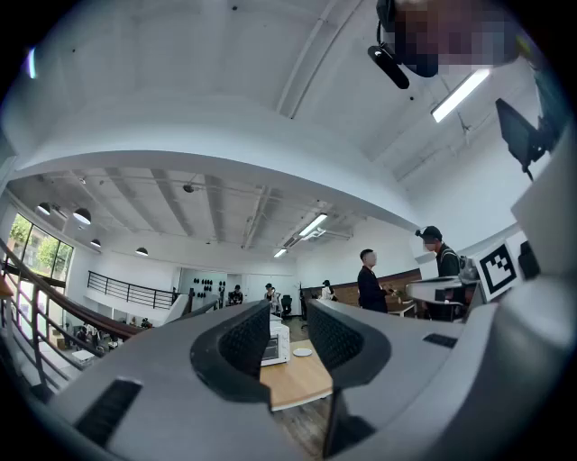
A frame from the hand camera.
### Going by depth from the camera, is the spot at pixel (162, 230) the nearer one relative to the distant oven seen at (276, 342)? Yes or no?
No.

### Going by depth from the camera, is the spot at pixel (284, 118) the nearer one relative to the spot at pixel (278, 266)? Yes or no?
Yes.

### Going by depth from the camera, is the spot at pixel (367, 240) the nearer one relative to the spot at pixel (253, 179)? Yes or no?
No.

